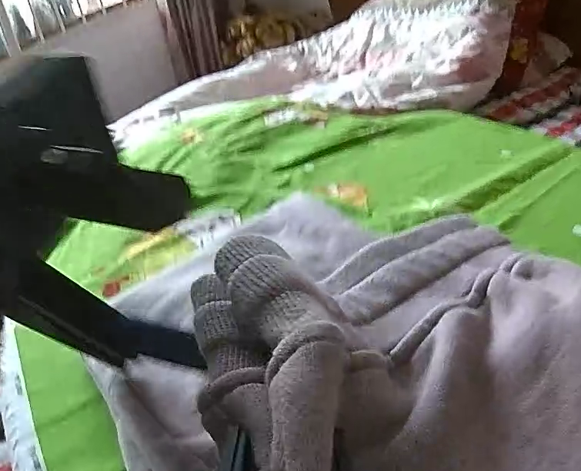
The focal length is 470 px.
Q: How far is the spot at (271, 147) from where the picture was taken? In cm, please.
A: 56.2 centimetres
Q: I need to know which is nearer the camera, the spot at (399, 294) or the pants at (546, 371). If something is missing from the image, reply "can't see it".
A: the pants at (546, 371)
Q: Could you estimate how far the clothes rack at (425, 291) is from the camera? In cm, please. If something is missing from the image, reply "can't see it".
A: can't see it
